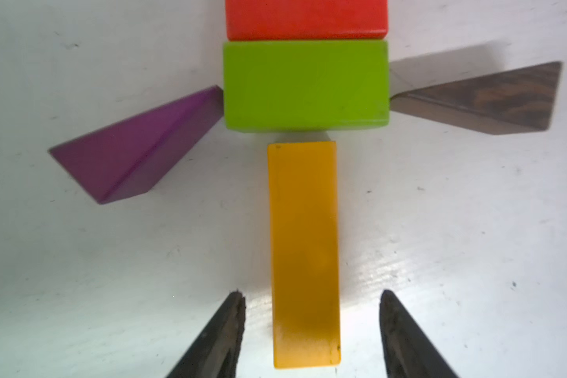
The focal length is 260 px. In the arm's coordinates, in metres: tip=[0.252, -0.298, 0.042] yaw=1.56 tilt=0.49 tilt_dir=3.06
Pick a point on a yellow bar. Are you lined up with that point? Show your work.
Yellow bar: pixel (304, 234)
Going straight down, the gripper lands at: (311, 289)
Error right in the image ≈ -0.003 m
Error up in the image ≈ 0.021 m
Image right, in the arm's axes = (cos(yaw), sin(yaw)) = (cos(1.56), sin(1.56)) = (0.011, 1.000)
Image up, in the arm's axes = (-sin(yaw), cos(yaw)) = (-1.000, 0.011)
Move = error right · image right + error up · image up = -0.003 · (0.011, 1.000) + 0.021 · (-1.000, 0.011) = (-0.021, -0.003) m
Goal = tip + move = (0.252, -0.298) + (-0.021, -0.003) = (0.231, -0.301) m
Distance to move = √((-0.021)² + (-0.003)²) = 0.021 m
Lined up (within 0.02 m)? 0.021 ≥ 0.02, so no
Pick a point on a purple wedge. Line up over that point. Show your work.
Purple wedge: pixel (140, 150)
Going straight down, the gripper lands at: (311, 289)
Error right in the image ≈ -0.062 m
Error up in the image ≈ 0.052 m
Image right, in the arm's axes = (cos(yaw), sin(yaw)) = (cos(1.56), sin(1.56)) = (0.011, 1.000)
Image up, in the arm's axes = (-sin(yaw), cos(yaw)) = (-1.000, 0.011)
Move = error right · image right + error up · image up = -0.062 · (0.011, 1.000) + 0.052 · (-1.000, 0.011) = (-0.053, -0.061) m
Goal = tip + move = (0.252, -0.298) + (-0.053, -0.061) = (0.199, -0.359) m
Distance to move = √((-0.053)² + (-0.061)²) = 0.081 m
Lined up before the move (within 0.02 m)? 0.081 ≥ 0.02, so no
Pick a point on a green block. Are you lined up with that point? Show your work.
Green block: pixel (305, 85)
Going straight down, the gripper lands at: (311, 289)
Error right in the image ≈ -0.002 m
Error up in the image ≈ 0.074 m
Image right, in the arm's axes = (cos(yaw), sin(yaw)) = (cos(1.56), sin(1.56)) = (0.011, 1.000)
Image up, in the arm's axes = (-sin(yaw), cos(yaw)) = (-1.000, 0.011)
Move = error right · image right + error up · image up = -0.002 · (0.011, 1.000) + 0.074 · (-1.000, 0.011) = (-0.074, -0.001) m
Goal = tip + move = (0.252, -0.298) + (-0.074, -0.001) = (0.178, -0.299) m
Distance to move = √((-0.074)² + (-0.001)²) = 0.074 m
Lined up (within 0.02 m)? 0.074 ≥ 0.02, so no
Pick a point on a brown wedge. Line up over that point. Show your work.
Brown wedge: pixel (491, 101)
Going straight down, the gripper lands at: (311, 289)
Error right in the image ≈ 0.069 m
Error up in the image ≈ 0.070 m
Image right, in the arm's axes = (cos(yaw), sin(yaw)) = (cos(1.56), sin(1.56)) = (0.011, 1.000)
Image up, in the arm's axes = (-sin(yaw), cos(yaw)) = (-1.000, 0.011)
Move = error right · image right + error up · image up = 0.069 · (0.011, 1.000) + 0.070 · (-1.000, 0.011) = (-0.069, 0.070) m
Goal = tip + move = (0.252, -0.298) + (-0.069, 0.070) = (0.183, -0.228) m
Distance to move = √((-0.069)² + 0.070²) = 0.098 m
Lined up before the move (within 0.02 m)? 0.098 ≥ 0.02, so no
